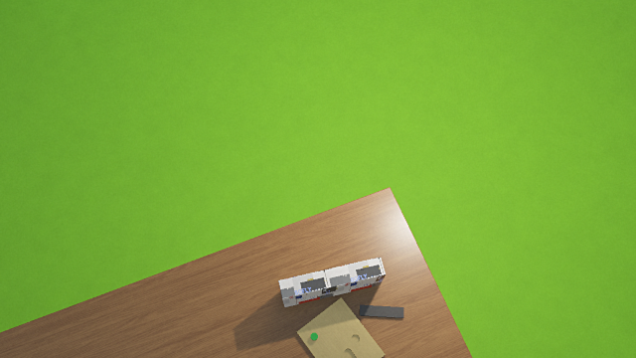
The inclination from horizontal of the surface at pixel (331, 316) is 0°.
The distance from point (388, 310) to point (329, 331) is 0.13 metres.
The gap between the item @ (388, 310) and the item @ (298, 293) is 0.03 metres.
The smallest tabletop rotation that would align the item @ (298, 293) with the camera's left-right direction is 13°.
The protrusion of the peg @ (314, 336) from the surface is 0.01 metres.
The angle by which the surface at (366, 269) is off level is 0°.
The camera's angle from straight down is 23°.
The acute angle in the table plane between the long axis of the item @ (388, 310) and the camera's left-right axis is 3°.
